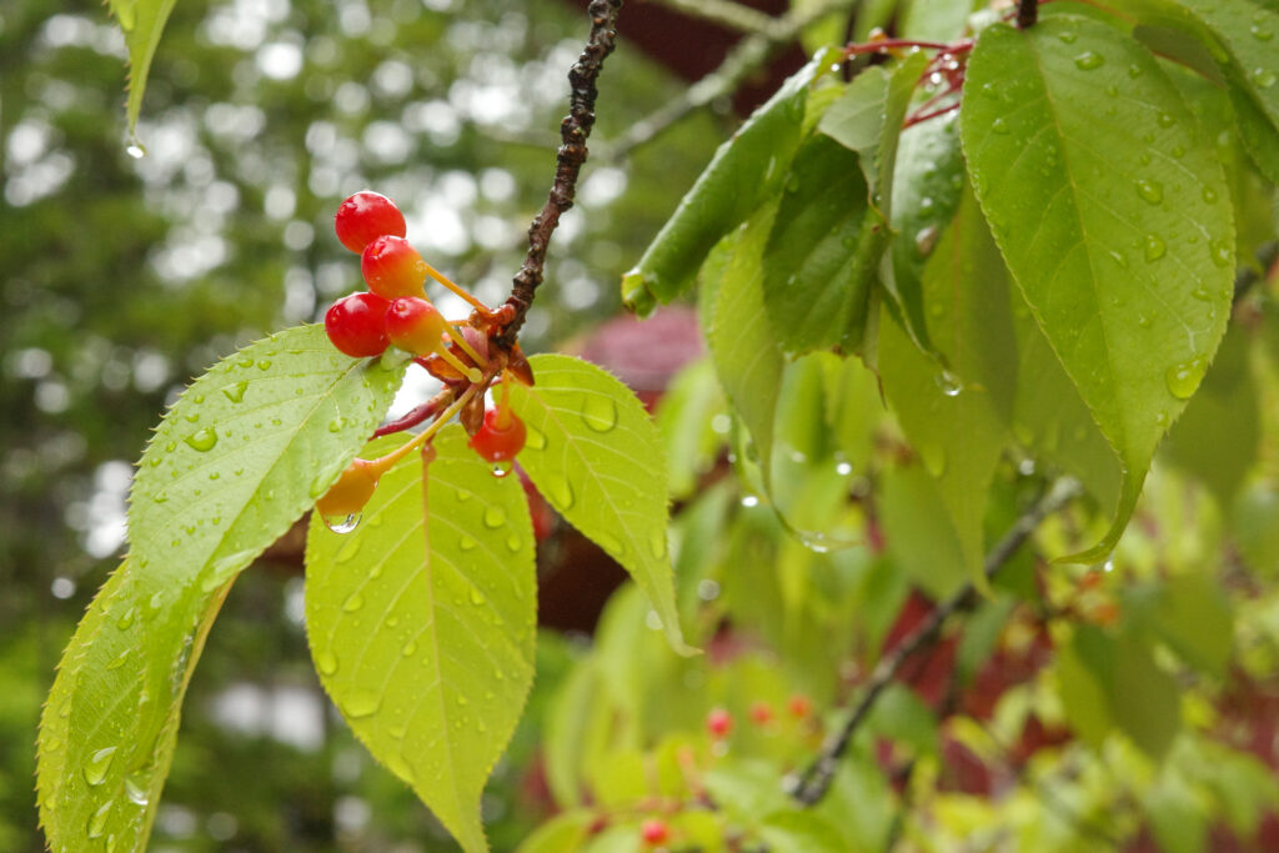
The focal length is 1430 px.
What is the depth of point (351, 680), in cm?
23.6
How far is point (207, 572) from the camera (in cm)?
18.6
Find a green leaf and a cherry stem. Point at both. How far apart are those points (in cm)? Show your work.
Green leaf: pixel (1103, 222), depth ≈ 22.1 cm
Cherry stem: pixel (424, 433), depth ≈ 23.1 cm
Gap in the image plane ≈ 11.1 cm
Depth gap = 23.1 - 22.1 = 1.0 cm
Distance = sqrt(gap in the image plane^2 + depth gap^2) = sqrt(11.1^2 + 1.0^2) = 11.1 cm
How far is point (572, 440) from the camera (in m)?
0.241
